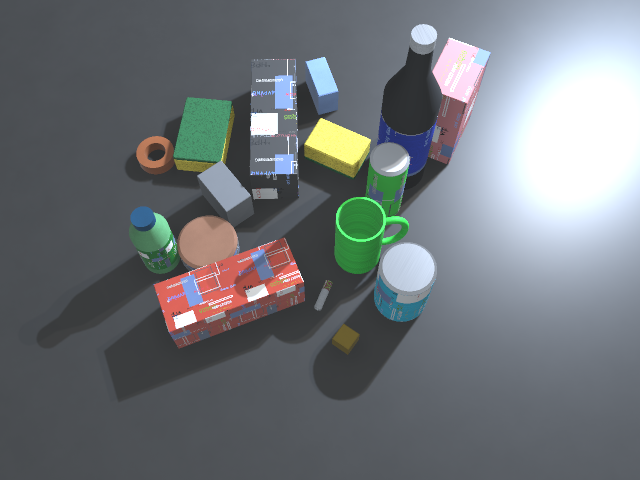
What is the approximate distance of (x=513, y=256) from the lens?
104.2 cm

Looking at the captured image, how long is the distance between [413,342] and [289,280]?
0.633 ft

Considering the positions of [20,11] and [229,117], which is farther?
[20,11]

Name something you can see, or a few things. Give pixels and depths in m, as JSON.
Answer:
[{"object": "can", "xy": [404, 281], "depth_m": 0.908}]

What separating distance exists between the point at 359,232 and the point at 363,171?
10.7 cm

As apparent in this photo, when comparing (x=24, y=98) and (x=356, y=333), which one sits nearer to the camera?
(x=356, y=333)

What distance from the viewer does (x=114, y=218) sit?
3.509ft

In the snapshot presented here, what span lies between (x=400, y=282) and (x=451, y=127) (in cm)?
25.7

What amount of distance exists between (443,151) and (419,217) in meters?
0.107

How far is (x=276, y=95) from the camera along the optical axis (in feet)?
3.528

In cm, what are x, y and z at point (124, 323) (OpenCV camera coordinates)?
(-27.1, 11.6, 100.0)

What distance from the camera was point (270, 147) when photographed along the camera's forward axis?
1.037 metres

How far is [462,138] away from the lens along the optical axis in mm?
1127

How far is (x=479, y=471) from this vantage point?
916 millimetres

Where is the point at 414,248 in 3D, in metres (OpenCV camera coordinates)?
(0.121, 0.011, 0.927)

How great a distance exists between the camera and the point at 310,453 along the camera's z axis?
926 millimetres

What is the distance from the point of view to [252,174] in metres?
1.018

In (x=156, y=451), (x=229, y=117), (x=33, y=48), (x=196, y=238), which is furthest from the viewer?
(x=33, y=48)
